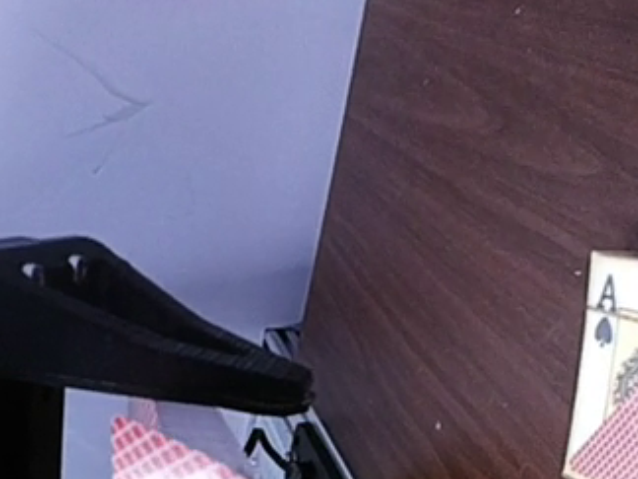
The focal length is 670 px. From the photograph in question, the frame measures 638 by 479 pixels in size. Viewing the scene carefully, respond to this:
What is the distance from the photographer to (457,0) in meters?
0.36

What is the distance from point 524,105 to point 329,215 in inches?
8.80

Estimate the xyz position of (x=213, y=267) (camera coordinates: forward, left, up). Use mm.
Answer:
(577, 92, -24)

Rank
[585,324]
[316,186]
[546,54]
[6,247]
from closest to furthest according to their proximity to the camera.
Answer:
[6,247] < [585,324] < [546,54] < [316,186]

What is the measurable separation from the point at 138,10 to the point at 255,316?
0.961ft

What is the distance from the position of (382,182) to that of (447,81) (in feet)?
0.30

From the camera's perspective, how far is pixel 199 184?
0.54m

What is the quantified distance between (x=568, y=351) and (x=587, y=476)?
61 millimetres

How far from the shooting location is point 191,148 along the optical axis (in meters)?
0.52

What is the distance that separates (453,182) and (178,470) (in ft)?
0.96

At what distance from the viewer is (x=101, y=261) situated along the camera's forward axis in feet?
0.53

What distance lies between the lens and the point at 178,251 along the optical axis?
56.1 centimetres

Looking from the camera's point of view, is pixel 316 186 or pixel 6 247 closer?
pixel 6 247

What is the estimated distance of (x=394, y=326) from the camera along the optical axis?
420mm

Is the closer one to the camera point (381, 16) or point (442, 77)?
point (442, 77)

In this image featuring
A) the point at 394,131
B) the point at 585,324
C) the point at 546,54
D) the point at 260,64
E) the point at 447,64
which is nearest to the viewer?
the point at 585,324

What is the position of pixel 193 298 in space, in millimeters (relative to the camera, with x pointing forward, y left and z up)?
(586, 111, -52)

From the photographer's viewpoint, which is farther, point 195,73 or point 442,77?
point 195,73

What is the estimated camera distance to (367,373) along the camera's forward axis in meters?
0.45

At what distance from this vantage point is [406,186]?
0.41m

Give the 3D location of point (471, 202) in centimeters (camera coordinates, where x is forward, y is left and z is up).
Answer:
(35.2, -8.2, 2.1)

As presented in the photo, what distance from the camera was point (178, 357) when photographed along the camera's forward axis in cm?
12.6

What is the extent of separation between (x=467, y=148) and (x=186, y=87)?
24.0 centimetres
